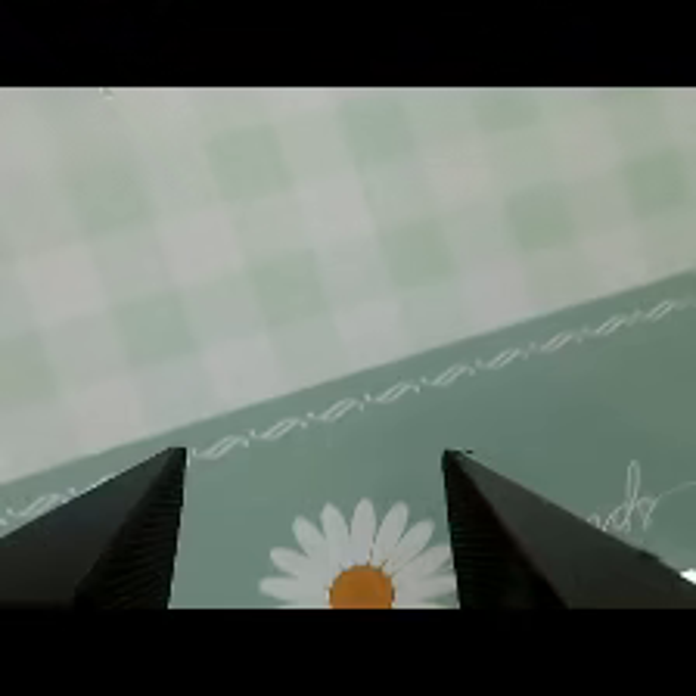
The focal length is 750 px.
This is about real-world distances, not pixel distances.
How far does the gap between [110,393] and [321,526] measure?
14.1cm

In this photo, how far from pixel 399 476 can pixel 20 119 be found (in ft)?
0.947

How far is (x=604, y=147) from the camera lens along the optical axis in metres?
0.456

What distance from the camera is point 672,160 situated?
1.521 feet

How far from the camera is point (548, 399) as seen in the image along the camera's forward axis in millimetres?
449

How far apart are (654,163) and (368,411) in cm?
23.6

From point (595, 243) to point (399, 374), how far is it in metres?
0.146

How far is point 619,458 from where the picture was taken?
456 mm

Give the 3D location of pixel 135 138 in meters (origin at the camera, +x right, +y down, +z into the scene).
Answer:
(-0.104, -0.122, 0.410)

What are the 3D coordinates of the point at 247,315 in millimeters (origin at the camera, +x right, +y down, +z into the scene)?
(-44, -25, 422)

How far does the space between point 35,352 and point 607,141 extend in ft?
1.175

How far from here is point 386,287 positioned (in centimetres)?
43.4

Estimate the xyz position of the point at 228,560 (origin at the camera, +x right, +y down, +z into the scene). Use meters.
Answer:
(-0.054, 0.114, 0.424)

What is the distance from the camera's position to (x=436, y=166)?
1.440ft

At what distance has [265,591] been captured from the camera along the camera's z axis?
42.8 centimetres

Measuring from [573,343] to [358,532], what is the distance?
172mm

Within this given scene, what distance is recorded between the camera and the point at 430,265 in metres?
0.438

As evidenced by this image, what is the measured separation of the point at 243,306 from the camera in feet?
1.383
